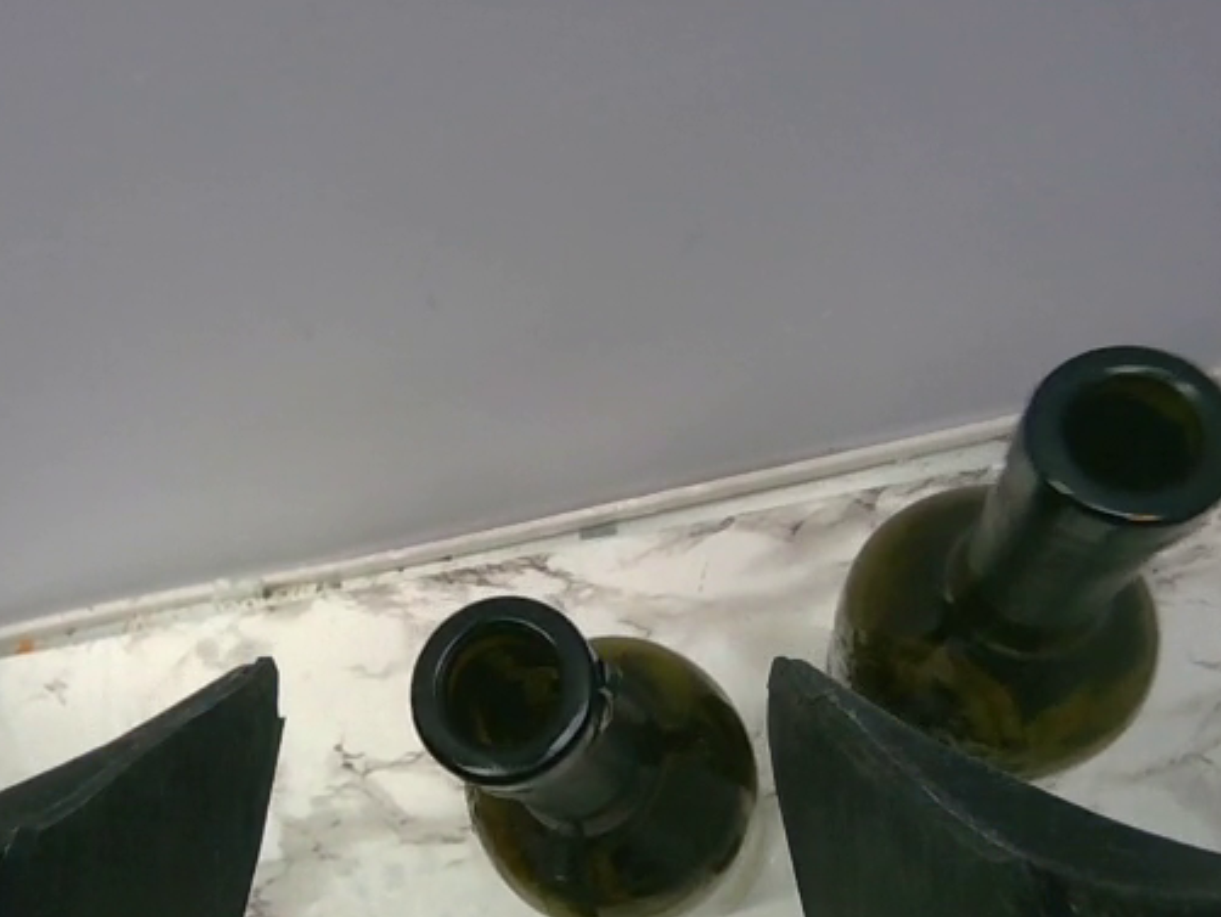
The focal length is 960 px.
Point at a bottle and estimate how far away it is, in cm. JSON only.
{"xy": [558, 723], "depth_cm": 14.2}
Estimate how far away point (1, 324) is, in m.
0.30
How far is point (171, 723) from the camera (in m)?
0.12
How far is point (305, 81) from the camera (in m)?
0.24
